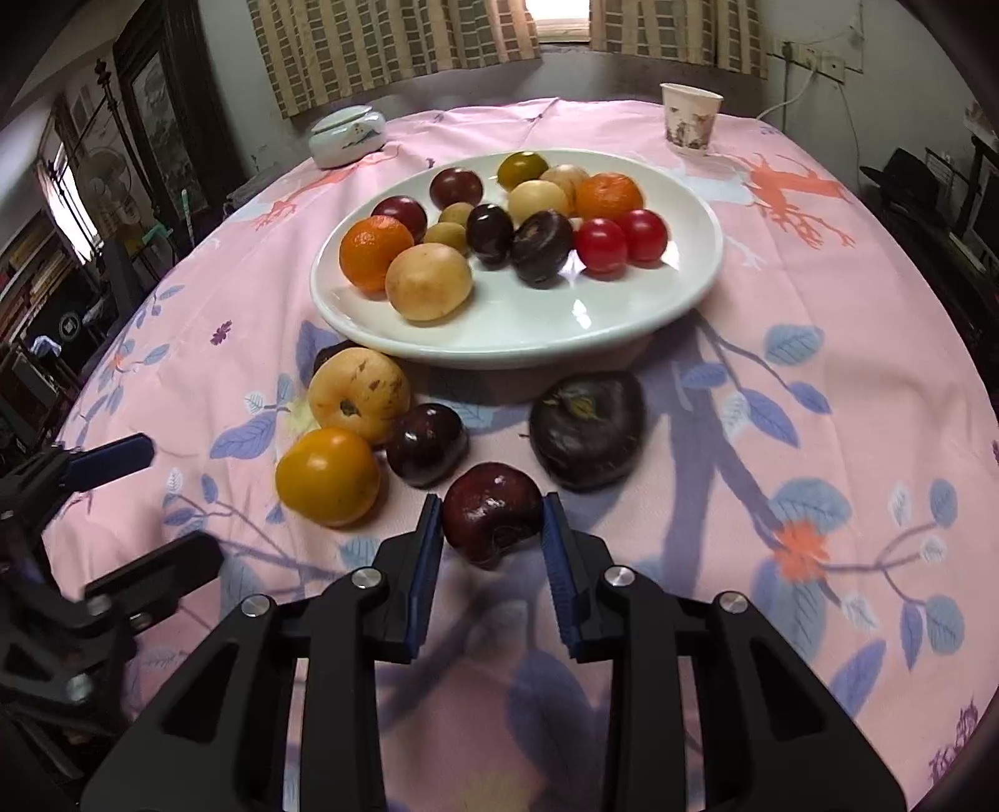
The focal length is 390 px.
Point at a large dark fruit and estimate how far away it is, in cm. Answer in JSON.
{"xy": [587, 424], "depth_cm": 13.1}
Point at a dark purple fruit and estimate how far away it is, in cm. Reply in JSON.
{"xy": [428, 443], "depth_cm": 13.7}
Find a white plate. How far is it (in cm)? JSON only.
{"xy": [515, 325], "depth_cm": 18.9}
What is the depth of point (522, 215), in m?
0.218
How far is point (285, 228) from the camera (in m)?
0.357
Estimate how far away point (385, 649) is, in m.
0.064
